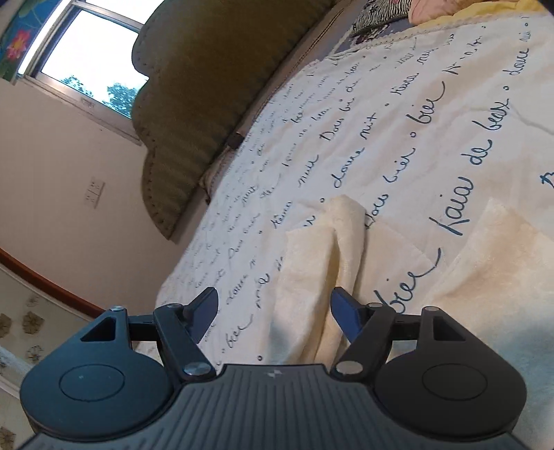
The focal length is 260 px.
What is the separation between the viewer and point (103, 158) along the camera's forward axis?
1.18 metres

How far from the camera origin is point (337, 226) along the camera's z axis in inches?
7.09

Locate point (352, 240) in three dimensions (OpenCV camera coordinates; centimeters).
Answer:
(5.0, 0.5, 17.0)

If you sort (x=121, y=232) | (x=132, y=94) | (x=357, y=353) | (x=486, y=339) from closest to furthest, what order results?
1. (x=357, y=353)
2. (x=486, y=339)
3. (x=132, y=94)
4. (x=121, y=232)

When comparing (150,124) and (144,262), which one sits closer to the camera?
(150,124)

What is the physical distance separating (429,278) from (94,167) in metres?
1.61

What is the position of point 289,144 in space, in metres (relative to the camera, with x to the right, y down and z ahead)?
(0.018, -0.133, 0.372)

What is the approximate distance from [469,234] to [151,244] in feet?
5.27

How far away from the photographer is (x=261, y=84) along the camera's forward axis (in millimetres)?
1236

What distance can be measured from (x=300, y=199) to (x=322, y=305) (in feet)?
0.50

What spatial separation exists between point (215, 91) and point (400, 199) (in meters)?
1.30

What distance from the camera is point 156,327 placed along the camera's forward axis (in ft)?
0.25

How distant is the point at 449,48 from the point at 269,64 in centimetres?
127.9

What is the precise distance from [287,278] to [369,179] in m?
0.11

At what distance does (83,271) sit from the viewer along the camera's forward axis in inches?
53.78

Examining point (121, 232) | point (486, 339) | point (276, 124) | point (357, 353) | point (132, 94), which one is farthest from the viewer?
point (121, 232)

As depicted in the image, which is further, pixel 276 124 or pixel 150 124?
pixel 150 124

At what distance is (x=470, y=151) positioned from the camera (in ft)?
0.43

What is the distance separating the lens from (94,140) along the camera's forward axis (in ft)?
3.68

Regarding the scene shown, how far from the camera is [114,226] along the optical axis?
134.1 cm

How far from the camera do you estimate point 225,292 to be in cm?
34.6

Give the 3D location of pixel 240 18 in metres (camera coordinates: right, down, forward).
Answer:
(-0.204, -1.163, 1.023)

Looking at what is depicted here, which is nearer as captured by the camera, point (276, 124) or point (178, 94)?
point (276, 124)
